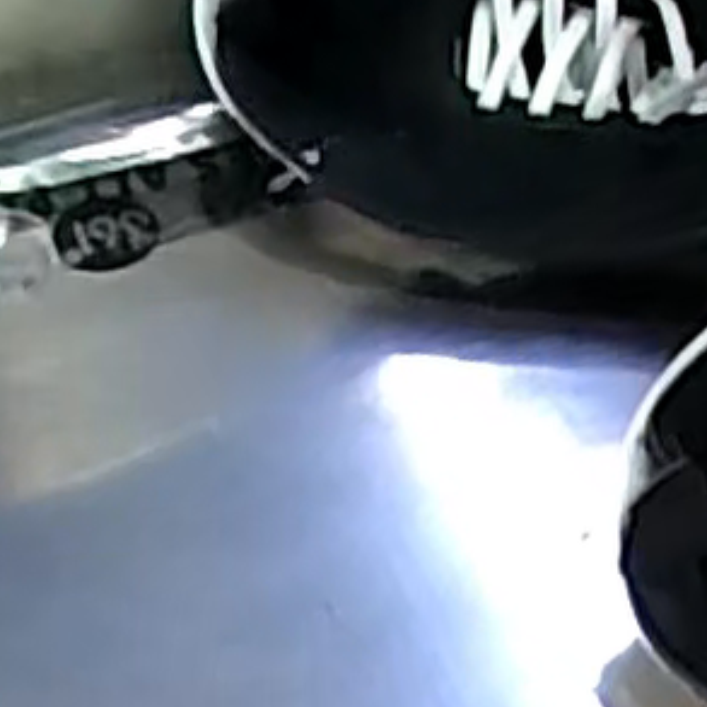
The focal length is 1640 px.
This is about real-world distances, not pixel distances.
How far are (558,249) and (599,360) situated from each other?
5.6 cm

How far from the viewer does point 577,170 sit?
20.44 inches

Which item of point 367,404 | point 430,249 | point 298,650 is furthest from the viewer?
point 430,249

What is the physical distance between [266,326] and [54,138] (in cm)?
11.4

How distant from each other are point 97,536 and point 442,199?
15.9 centimetres

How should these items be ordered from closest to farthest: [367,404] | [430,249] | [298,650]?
1. [298,650]
2. [367,404]
3. [430,249]

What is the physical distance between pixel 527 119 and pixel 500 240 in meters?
0.041

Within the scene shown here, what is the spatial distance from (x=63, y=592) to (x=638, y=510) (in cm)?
14.7

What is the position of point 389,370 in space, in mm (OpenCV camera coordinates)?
(10, 5, 469)

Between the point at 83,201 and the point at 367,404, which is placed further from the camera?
the point at 83,201

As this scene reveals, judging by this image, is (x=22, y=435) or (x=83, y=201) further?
(x=83, y=201)

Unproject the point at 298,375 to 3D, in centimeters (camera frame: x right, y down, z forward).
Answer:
(-1.6, 0.6, 47.8)

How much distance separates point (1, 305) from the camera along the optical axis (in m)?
0.521

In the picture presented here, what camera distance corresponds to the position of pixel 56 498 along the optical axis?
450mm

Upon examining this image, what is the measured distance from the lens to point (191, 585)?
1.352ft

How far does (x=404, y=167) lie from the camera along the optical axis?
0.519 metres

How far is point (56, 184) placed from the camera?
0.553 meters

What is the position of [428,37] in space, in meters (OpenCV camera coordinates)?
(0.024, -0.100, 0.532)

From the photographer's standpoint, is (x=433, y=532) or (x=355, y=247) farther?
(x=355, y=247)

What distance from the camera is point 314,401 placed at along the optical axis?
1.530 feet

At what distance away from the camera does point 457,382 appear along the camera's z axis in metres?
0.465

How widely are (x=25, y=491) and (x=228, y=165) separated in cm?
15.9

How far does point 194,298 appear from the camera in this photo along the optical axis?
0.520m
